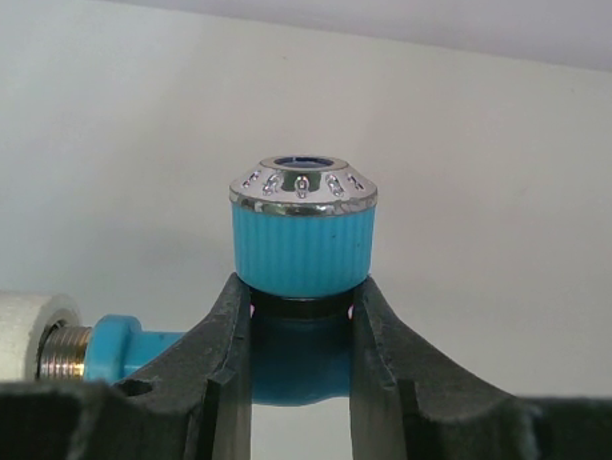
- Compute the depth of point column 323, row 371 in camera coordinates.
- 135 mm
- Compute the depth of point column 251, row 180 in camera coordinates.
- 132 mm
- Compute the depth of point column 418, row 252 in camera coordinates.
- 482 mm
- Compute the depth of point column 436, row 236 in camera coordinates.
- 494 mm
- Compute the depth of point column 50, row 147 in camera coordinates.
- 552 mm
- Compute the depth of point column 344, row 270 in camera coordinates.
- 129 mm
